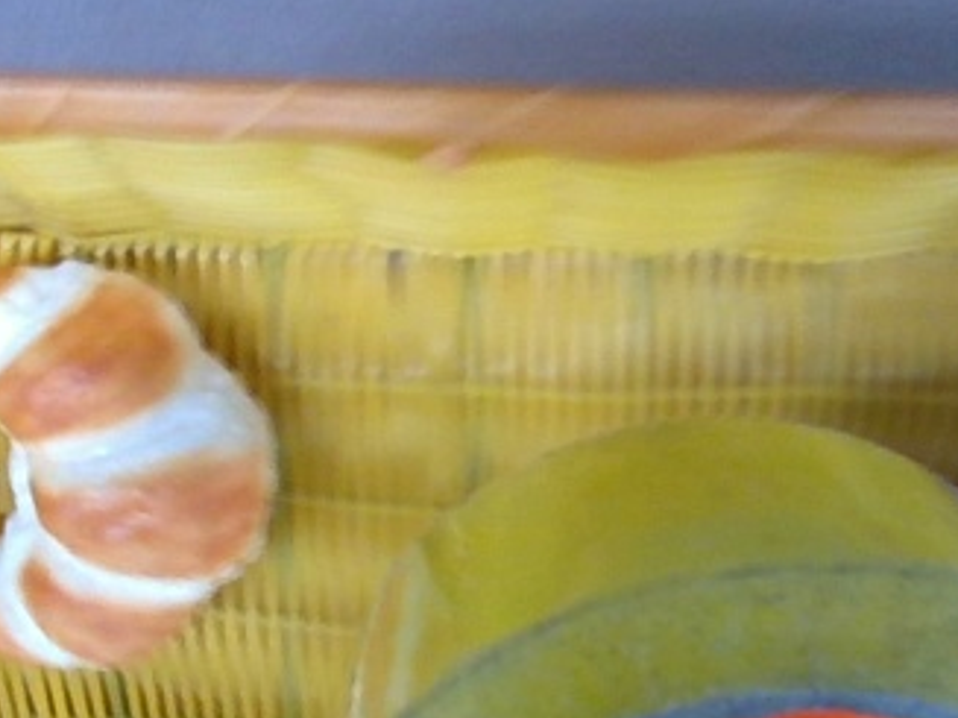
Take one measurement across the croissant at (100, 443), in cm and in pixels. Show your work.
True size ≈ 9.1 cm
Opposite edges: (86, 265), (119, 663)
Size in pixels = √((119 − 86)² + (663 − 265)²) = 399 px
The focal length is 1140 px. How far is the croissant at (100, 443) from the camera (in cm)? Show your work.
Depth = focal length × true size ÷ size in pixels = 1140 × 9.1 ÷ 399 = 26.0 cm
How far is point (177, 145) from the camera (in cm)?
21.1
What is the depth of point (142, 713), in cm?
31.7
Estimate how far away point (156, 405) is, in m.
0.241
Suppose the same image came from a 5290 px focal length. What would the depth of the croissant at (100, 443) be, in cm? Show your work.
Depth = focal length × true size ÷ size in pixels = 5290 × 9.1 ÷ 399 = 120.6 cm
